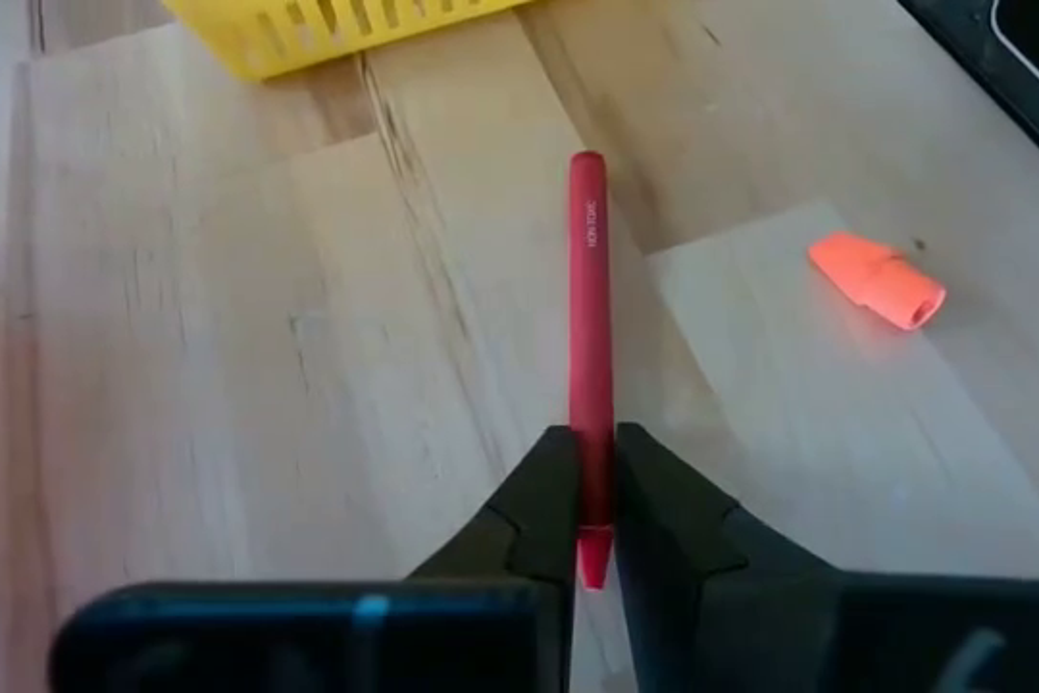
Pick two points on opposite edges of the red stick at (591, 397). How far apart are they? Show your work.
Physical size ≈ 7.4 cm
Endpoints: (591, 153), (591, 588)
Size in pixels = 588 - 153 = 435 px
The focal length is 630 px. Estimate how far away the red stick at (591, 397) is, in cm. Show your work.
Distance from the camera = focal length * physical size / size in pixels = 630 * 7.4 / 435 = 10.7 cm
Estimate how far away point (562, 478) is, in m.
0.082
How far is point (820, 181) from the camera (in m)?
0.114
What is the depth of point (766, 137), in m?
0.119
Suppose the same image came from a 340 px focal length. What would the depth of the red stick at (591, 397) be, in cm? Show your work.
Distance from the camera = focal length * physical size / size in pixels = 340 * 7.4 / 435 = 5.8 cm
